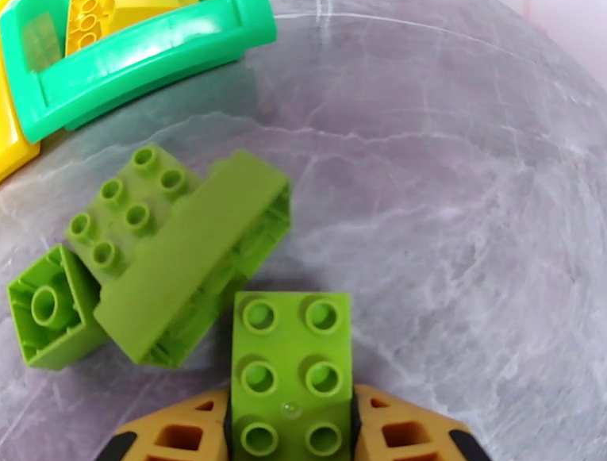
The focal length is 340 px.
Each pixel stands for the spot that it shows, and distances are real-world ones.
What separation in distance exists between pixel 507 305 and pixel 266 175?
10.1 centimetres

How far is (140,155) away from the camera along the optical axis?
104 millimetres

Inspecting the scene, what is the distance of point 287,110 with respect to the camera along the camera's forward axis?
14.2 cm

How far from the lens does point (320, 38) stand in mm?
169

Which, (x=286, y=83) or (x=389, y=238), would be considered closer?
(x=389, y=238)

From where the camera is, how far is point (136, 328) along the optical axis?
0.07 meters

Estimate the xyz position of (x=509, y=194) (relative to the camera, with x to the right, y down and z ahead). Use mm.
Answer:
(94, -17, 130)

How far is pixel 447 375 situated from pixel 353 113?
0.376ft

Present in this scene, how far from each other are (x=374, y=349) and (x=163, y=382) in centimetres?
7.0

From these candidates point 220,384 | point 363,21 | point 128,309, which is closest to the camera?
point 128,309

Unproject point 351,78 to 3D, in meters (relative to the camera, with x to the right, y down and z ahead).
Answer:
(0.024, -0.076, 0.153)

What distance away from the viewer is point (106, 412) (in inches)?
3.41

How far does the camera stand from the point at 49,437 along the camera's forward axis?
0.08 meters

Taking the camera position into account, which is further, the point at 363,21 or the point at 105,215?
the point at 363,21

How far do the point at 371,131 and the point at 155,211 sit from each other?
94mm

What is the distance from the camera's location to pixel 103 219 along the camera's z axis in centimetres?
9.5

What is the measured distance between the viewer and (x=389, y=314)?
10.6cm

